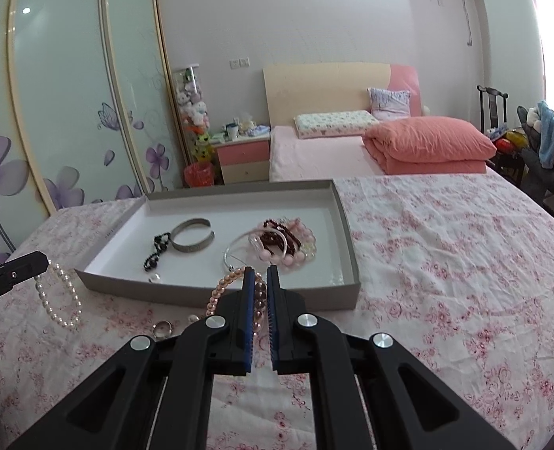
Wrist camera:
Taking depth into account, point (174,226) and point (367,33) are 237.3 cm apart.
Looking at point (432,48) and point (174,226), the one further back is point (432,48).
The distance separating point (119,266) and point (189,354) is roughly 29.2 cm.
The camera is separated from point (119,266) by 28.2 cm.
